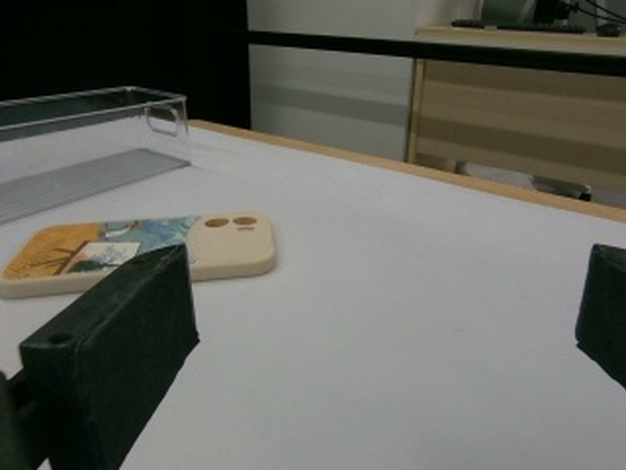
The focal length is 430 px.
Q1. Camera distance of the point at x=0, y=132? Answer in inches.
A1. about 13.2 in

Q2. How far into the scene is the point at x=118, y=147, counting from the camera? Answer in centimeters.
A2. about 42.0 cm

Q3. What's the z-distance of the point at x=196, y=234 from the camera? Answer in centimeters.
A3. about 31.4 cm

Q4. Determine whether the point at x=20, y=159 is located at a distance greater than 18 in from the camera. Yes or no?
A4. no

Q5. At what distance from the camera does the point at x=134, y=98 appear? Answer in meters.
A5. about 0.493 m

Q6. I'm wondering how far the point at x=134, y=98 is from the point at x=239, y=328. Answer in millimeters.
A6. about 361 mm

